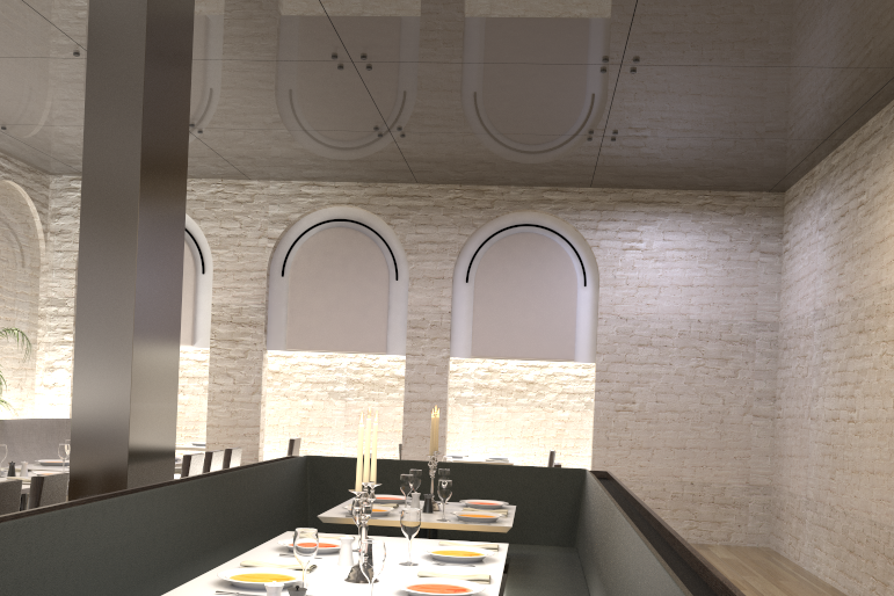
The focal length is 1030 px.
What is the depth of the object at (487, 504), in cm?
668.1
